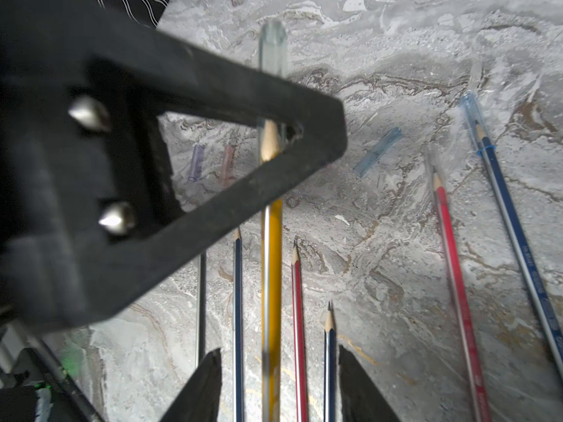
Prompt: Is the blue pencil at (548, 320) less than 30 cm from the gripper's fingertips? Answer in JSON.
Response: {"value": true}

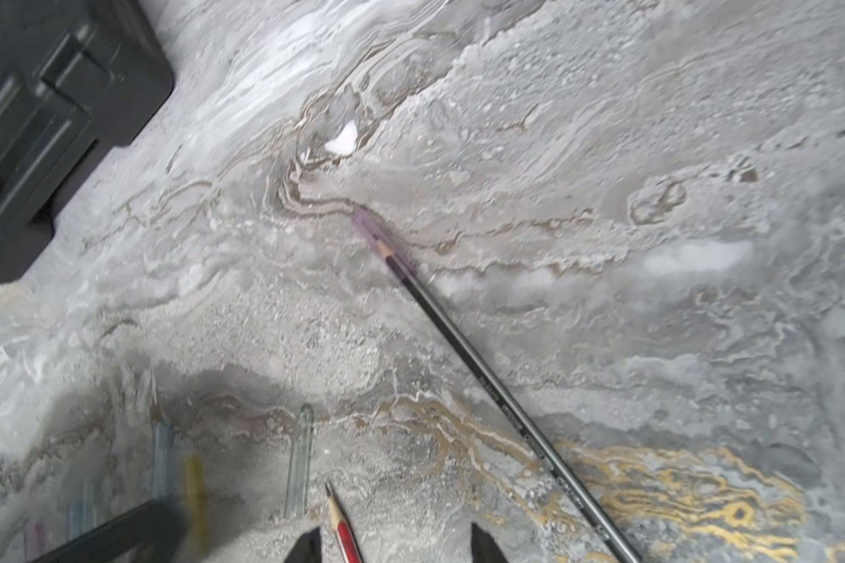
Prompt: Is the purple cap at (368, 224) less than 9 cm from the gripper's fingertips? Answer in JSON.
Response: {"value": false}

